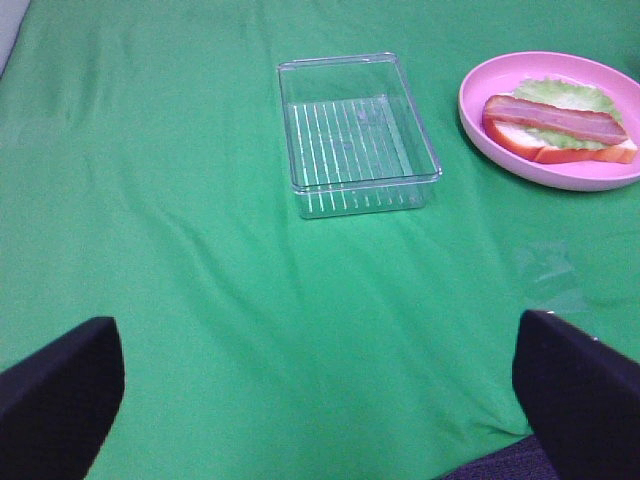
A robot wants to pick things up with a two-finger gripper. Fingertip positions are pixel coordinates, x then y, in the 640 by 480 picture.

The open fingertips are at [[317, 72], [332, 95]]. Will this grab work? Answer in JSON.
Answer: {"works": true}

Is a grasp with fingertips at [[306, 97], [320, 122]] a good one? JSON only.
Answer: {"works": false, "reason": "misses"}

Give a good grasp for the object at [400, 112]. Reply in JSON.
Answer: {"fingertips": [[389, 130], [428, 125]]}

